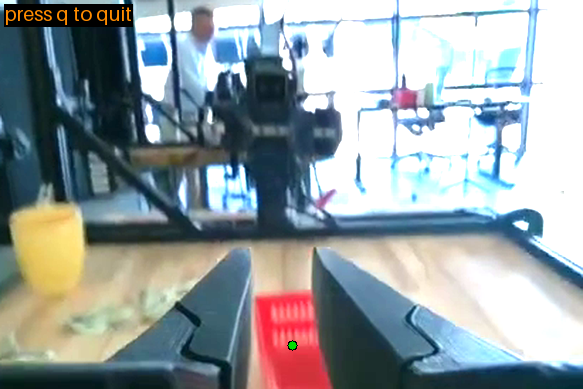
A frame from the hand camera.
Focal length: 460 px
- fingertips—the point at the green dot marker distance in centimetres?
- About 35.8 cm straight-line.
